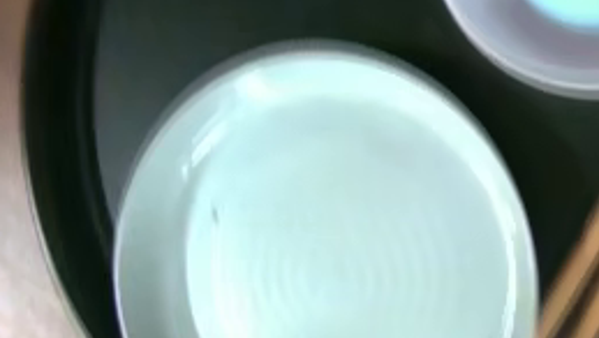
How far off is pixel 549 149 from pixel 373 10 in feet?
0.317

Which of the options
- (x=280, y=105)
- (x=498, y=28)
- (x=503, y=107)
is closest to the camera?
(x=498, y=28)

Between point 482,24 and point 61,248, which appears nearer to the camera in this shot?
point 482,24

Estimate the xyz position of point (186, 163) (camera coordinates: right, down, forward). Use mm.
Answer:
(-47, -2, 350)

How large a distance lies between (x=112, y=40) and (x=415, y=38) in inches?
5.94

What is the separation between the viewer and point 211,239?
1.168ft

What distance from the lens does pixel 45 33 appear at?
0.380 metres

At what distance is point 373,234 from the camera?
0.323 m

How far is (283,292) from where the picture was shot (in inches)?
13.48

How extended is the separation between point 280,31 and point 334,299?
0.121m

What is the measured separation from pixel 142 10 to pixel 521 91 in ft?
0.605

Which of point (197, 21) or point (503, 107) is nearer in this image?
point (503, 107)

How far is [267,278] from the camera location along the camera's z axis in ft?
1.133

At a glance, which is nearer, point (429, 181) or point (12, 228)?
point (429, 181)

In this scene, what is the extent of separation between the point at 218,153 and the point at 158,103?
1.77 inches

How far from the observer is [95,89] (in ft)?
1.271

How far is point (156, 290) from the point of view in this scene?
357 millimetres

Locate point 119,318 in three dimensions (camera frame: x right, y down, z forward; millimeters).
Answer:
(-76, 66, 354)

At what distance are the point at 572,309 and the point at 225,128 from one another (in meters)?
0.167

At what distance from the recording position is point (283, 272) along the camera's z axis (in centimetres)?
34.2

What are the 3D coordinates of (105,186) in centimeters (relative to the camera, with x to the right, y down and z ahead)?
(-8.9, 0.8, 38.5)

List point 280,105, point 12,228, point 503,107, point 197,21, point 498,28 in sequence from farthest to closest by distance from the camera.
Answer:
1. point 12,228
2. point 197,21
3. point 280,105
4. point 503,107
5. point 498,28

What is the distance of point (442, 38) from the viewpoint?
31.0 cm
